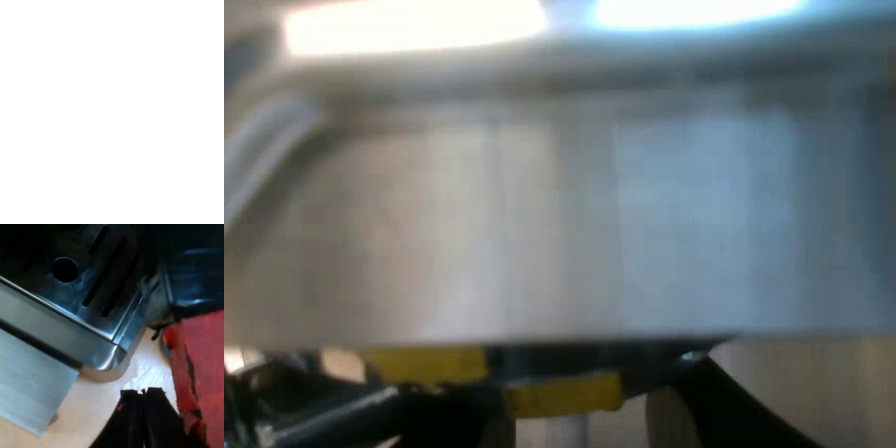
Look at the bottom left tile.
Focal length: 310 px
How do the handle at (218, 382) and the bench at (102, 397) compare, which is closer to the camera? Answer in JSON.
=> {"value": "handle"}
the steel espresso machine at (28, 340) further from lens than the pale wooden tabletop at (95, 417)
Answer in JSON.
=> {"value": false}
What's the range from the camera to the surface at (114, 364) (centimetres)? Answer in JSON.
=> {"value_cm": 22.6}
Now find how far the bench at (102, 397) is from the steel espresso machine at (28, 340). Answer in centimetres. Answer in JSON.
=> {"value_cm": 8.5}
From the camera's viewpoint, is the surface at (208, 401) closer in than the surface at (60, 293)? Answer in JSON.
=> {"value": true}
